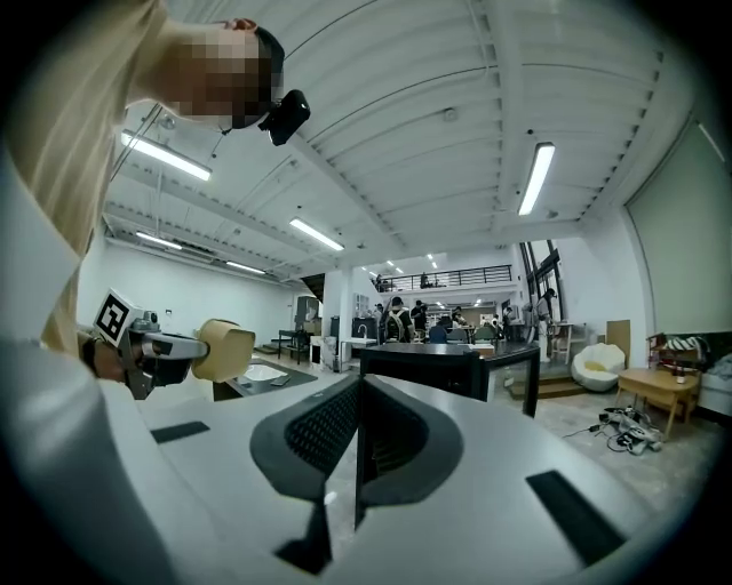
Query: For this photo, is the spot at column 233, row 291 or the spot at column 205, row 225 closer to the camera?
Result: spot at column 205, row 225
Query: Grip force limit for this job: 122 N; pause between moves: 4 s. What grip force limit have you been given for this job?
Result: 122 N
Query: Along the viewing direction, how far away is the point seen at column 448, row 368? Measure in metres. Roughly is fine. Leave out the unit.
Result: 0.6
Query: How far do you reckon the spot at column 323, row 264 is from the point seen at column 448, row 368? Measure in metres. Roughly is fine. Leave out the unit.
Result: 5.4
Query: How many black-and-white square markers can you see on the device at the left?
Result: One
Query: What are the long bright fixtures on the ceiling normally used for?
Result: Lighting the room
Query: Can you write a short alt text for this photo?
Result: A fisheye view from a gripper shows a person in a tan top wearing a head-mounted device in a large white workshop, with other people in the background.
